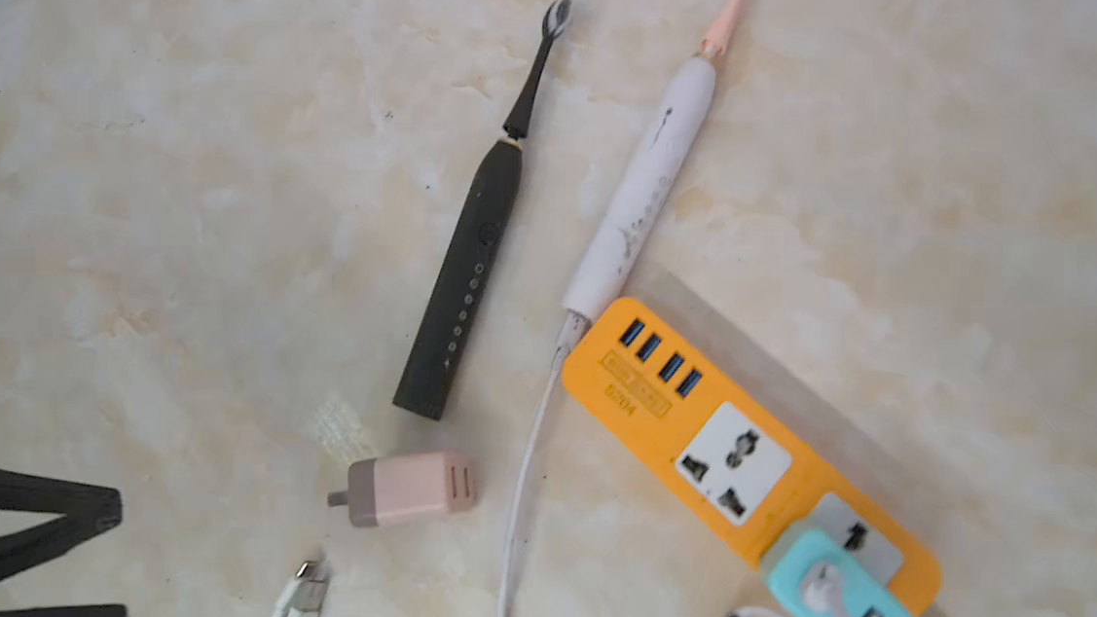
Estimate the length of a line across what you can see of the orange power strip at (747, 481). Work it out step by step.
Real size ≈ 4.8 cm
Edges: (708, 527), (790, 432)
Size in pixels = √((790 - 708)² + (527 - 432)²) = 125 px
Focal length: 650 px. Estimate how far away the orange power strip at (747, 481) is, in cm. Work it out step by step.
Depth = focal length × real size / size in pixels = 650 × 4.8 / 125 = 25.0 cm
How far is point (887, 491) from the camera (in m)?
0.28
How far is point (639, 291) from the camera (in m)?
0.32
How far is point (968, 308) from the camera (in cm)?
28.4
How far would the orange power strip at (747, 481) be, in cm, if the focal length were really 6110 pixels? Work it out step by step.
Depth = focal length × real size / size in pixels = 6110 × 4.8 / 125 = 234.6 cm
